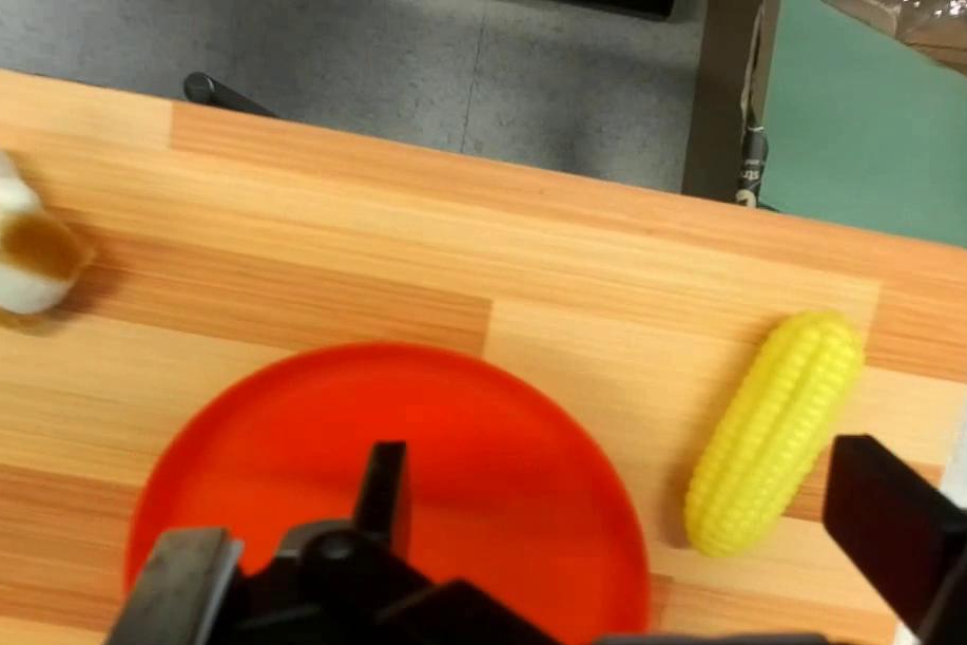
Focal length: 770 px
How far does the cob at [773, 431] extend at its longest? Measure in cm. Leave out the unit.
9.7

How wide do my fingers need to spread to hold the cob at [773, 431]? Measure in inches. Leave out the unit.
1.3

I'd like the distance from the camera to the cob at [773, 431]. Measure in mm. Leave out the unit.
270

